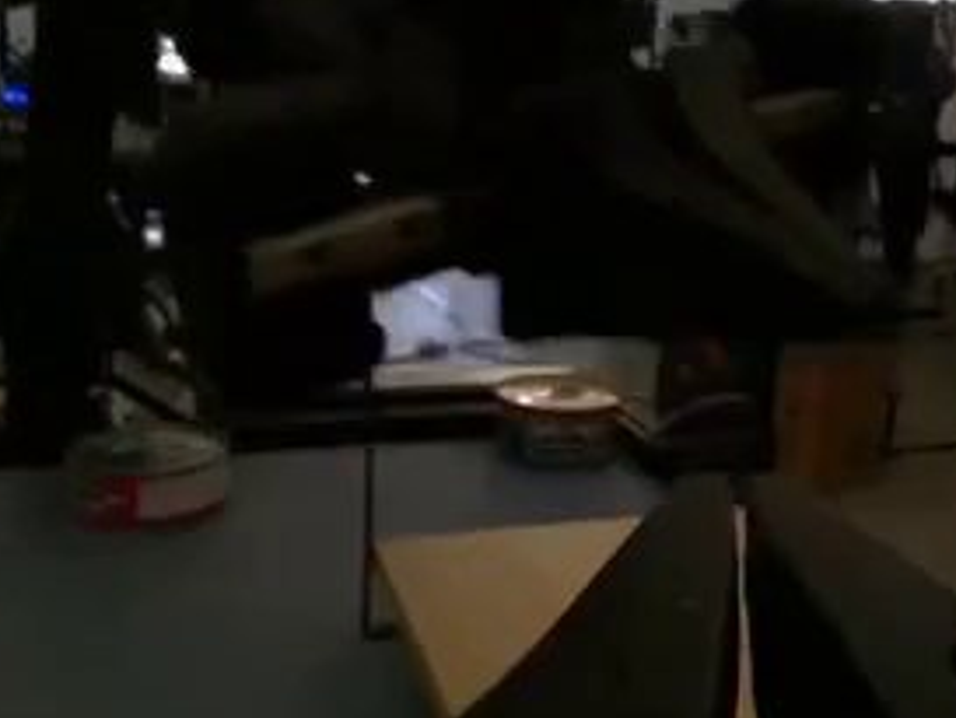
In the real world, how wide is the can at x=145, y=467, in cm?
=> Around 8.0 cm across.
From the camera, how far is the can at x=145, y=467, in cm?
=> 62.2 cm from the camera.
